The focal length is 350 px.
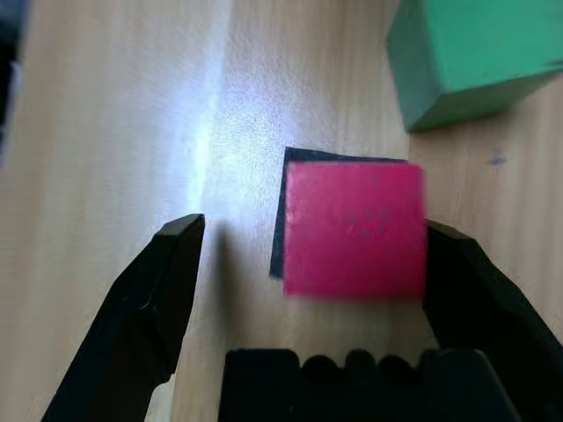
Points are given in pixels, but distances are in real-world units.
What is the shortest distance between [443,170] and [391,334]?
0.07 meters

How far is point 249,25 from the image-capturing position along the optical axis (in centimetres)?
15.6

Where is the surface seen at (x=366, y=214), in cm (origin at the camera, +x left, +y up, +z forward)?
(-2.7, -0.1, 10.5)

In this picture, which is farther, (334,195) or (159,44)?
(159,44)

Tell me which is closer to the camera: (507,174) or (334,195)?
(334,195)

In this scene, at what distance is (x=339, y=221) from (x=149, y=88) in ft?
0.36

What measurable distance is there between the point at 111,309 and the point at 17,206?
112mm

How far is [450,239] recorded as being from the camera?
0.326ft

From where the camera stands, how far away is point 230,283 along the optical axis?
0.15 meters

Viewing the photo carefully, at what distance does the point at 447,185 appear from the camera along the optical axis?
0.478 feet

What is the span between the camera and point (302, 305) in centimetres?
14.5

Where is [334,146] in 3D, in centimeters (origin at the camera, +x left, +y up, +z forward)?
(-2.5, 2.8, 14.8)

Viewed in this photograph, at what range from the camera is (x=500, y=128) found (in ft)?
0.48

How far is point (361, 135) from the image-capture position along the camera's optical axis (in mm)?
148

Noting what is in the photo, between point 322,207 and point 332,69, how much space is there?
77 mm

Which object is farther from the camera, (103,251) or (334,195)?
(103,251)

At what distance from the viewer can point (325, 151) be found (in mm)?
148

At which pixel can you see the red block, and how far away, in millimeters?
(354,230), 105 millimeters
